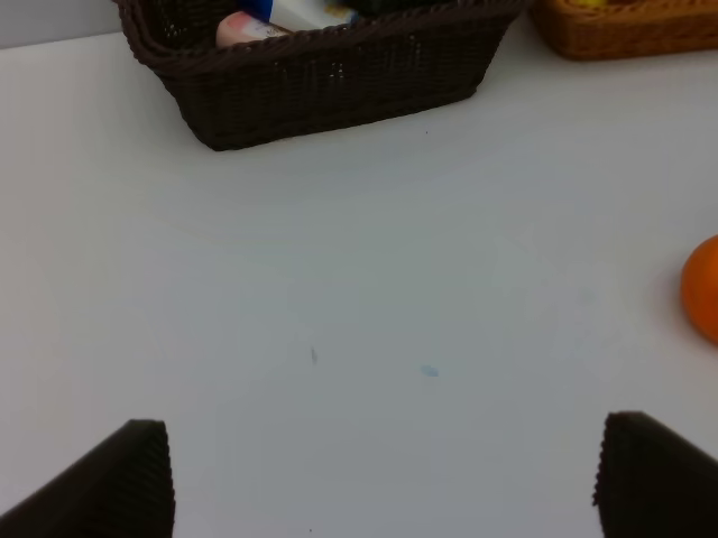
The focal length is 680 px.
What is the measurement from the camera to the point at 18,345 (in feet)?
1.41

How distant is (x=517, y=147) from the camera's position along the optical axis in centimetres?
54.5

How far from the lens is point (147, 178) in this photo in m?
0.52

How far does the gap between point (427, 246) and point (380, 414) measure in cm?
13.3

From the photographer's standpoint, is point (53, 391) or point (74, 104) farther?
point (74, 104)

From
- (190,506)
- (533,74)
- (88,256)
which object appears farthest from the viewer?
(533,74)

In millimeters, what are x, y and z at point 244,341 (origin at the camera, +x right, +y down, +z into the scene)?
(-72, 48, 433)

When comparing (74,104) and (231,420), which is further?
(74,104)

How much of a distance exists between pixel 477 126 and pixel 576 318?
0.19 metres

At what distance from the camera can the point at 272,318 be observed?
0.44 meters

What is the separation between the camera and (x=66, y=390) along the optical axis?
1.350 ft

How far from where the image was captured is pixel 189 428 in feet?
1.31

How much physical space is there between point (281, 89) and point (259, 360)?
0.20 meters

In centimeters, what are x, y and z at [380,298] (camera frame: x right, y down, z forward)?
(1.6, 2.2, 45.5)

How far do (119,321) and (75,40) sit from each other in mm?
309

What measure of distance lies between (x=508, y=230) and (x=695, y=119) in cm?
20.8

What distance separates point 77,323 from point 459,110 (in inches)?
13.28

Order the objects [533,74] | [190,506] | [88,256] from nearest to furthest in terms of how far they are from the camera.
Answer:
1. [190,506]
2. [88,256]
3. [533,74]

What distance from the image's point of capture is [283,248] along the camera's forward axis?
1.572 ft

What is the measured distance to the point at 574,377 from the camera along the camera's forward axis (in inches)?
16.65

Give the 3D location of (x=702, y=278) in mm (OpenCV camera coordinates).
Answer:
(210, 8, 419)

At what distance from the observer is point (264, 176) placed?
521 mm

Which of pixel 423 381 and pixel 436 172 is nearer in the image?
pixel 423 381
